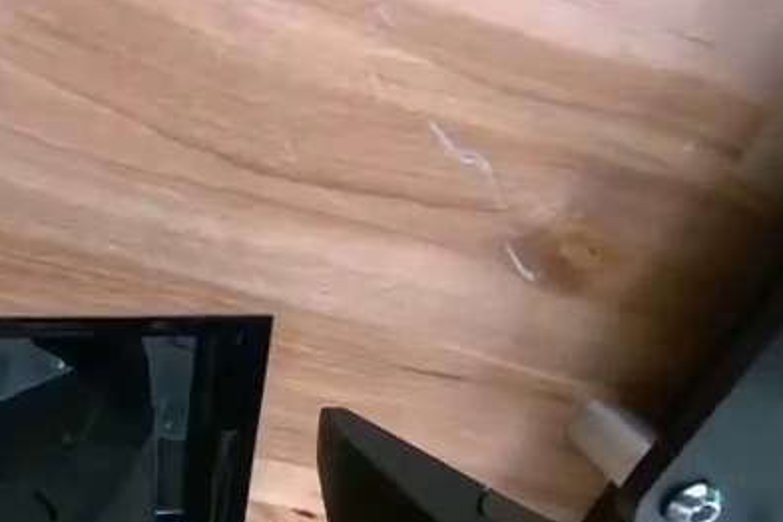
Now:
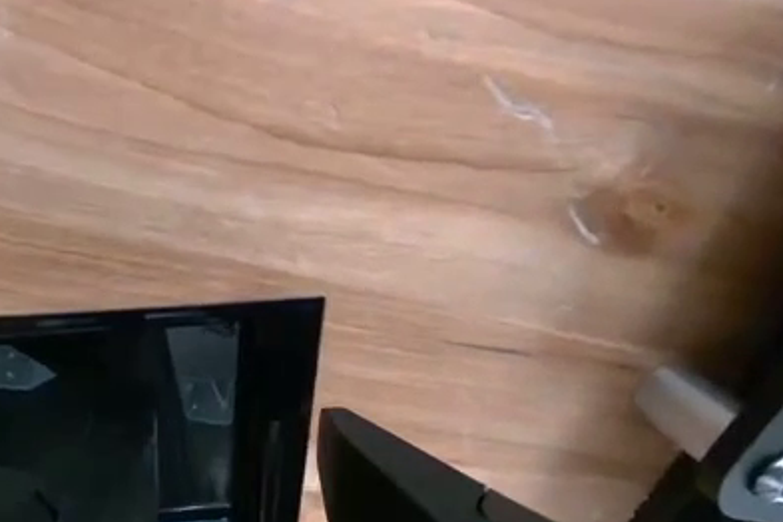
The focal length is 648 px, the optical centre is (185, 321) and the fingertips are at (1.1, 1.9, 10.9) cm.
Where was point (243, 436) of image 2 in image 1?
[195, 445]
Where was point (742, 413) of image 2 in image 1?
[656, 444]
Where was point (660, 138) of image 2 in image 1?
[590, 187]
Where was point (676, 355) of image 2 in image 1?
[607, 389]
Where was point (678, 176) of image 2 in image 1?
[607, 223]
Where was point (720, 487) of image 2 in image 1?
[635, 512]
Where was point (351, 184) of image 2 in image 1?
[306, 212]
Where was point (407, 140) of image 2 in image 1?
[359, 175]
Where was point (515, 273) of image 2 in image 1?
[457, 304]
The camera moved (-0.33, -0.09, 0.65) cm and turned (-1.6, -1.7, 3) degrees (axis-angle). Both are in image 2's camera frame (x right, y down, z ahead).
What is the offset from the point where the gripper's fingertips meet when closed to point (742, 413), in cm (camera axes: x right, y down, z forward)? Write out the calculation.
In image 1: (656, 444)
Lens distortion: small
Corrected for the turn = (656, 444) rotated by (1.6, 1.7, -3) degrees = (689, 402)
Parallax in x = 689 - 742 = -53 px
Pixels from centre = 689 - 185 = 504 px
Depth = (focal length * move right - pixels from centre * move ahead) / parallax = (648 * (-0.33) - 504 * 0.65) / (-53) = (-213.84 - 327.6) / (-53) = -541.44 / (-53) = 10.2 cm
Right of the camera = (x - centre x) * depth / focal length = (742 - 185) * 10.2 / 648 = 8.8 cm
Down from the camera = (y - centre y) * depth / focal length = (413 - 321) * 10.2 / 648 = 1.4 cm
Offset = (right, down, depth) - fingertips = (8.8, 1.4, 10.2) - (1.1, 1.9, 10.9) = (7.7, -0.5, -0.7) cm
Between the fingers? no
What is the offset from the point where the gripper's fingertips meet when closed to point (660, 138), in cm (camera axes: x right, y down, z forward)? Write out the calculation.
In image 1: (590, 187)
Lens distortion: small
Corrected for the turn = (590, 187) rotated by (1.6, 1.7, -3) degrees = (612, 143)
Parallax in x = 612 - 660 = -48 px
Pixels from centre = 612 - 185 = 427 px
Depth = (focal length * move right - pixels from centre * move ahead) / parallax = (648 * (-0.33) - 427 * 0.65) / (-48) = (-213.84 - 277.55) / (-48) = -491.39 / (-48) = 10.2 cm
Right of the camera = (x - centre x) * depth / focal length = (660 - 185) * 10.2 / 648 = 7.5 cm
Down from the camera = (y - centre y) * depth / focal length = (138 - 321) * 10.2 / 648 = -2.9 cm
Offset = (right, down, depth) - fingertips = (7.5, -2.9, 10.2) - (1.1, 1.9, 10.9) = (6.4, -4.8, -0.7) cm
Between the fingers? no
